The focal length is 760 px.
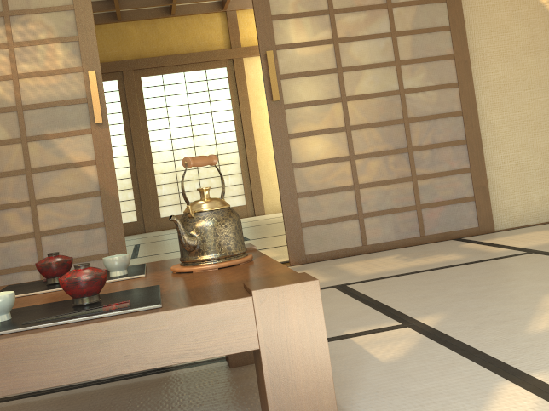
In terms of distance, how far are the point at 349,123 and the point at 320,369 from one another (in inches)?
128

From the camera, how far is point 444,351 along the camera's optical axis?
2125 mm

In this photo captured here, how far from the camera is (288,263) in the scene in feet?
15.5

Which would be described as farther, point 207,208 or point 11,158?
point 11,158

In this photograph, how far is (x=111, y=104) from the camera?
10243 mm

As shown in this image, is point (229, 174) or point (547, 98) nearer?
point (547, 98)

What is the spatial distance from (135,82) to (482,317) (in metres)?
8.46

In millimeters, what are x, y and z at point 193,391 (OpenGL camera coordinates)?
(-222, -509, -2098)

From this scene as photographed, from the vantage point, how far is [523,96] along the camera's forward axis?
4875 millimetres

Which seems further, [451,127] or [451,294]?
[451,127]

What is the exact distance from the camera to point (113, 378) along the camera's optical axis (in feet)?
7.82

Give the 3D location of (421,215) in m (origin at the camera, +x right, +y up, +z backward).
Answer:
(0.91, -0.06, -4.67)

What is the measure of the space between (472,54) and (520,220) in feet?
3.67

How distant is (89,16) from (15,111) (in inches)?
26.8

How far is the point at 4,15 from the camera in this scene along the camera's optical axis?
13.9 ft

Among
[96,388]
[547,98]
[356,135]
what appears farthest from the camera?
[547,98]

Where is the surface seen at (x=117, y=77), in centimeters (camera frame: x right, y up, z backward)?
(-214, 175, -1023)

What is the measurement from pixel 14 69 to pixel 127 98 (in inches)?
237

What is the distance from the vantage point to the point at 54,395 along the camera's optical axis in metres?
2.28

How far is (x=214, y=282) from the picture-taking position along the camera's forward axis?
1694mm

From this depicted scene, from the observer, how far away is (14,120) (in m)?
4.28

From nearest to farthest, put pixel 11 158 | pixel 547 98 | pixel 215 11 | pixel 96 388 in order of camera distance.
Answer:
pixel 96 388 → pixel 11 158 → pixel 547 98 → pixel 215 11

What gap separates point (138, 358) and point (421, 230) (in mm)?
3478
